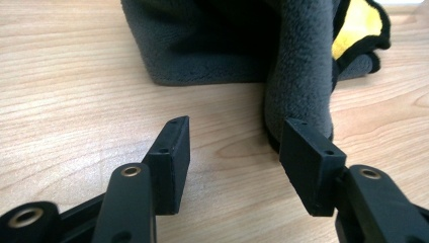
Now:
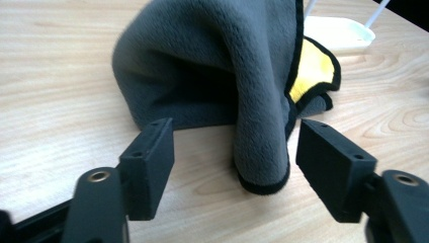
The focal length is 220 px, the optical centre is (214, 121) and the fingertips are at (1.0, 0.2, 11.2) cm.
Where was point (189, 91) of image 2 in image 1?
[212, 38]
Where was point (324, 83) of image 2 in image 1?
[374, 37]
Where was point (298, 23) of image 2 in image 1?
out of view
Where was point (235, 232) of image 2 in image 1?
[263, 202]
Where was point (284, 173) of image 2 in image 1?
[330, 134]
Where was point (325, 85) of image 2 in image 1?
[375, 39]
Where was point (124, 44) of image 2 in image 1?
out of view
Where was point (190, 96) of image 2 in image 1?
[213, 44]
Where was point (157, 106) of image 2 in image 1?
[174, 55]
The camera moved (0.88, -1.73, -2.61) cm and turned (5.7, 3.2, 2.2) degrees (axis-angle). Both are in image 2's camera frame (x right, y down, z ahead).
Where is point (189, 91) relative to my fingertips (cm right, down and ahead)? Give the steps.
Match in image 1: (212, 38)
Lens distortion: small
Corrected for the turn = (212, 38) rotated by (-5.7, -3.2, -2.2) degrees = (197, 62)
Disparity in y = 62 - 91 = -29 px
Pixels from centre = 62 - 121 = -59 px
Depth = (focal length · move down - pixels from centre · move ahead) / disparity = (220 · (-1.73) - (-59) · (-2.61)) / (-29) = (-380.6 - 153.99) / (-29) = -534.59 / (-29) = 18.4 cm
Right of the camera = (x - centre x) · depth / focal length = (189 - 214) · 18.4 / 220 = -2.1 cm
Down from the camera = (y - centre y) · depth / focal length = (91 - 121) · 18.4 / 220 = -2.5 cm
Offset = (right, down, depth) - fingertips = (-2.1, -2.5, 18.4) - (1.0, 0.2, 11.2) = (-3.1, -2.7, 7.2) cm
Would closing now pinch that exact spot? no
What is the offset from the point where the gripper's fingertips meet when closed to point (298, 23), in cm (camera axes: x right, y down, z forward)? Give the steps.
Match in image 1: out of view, so can't triangulate
Depth ≈ 14.2 cm
Right of the camera = (x - centre x) · depth / focal length = (298 - 214) · 14.2 / 220 = 5.4 cm
Down from the camera = (y - centre y) · depth / focal length = (23 - 121) · 14.2 / 220 = -6.3 cm
Offset = (right, down, depth) - fingertips = (5.4, -6.3, 14.2) - (1.0, 0.2, 11.2) = (4.4, -6.5, 3.0) cm
Would closing now pinch that exact spot? no
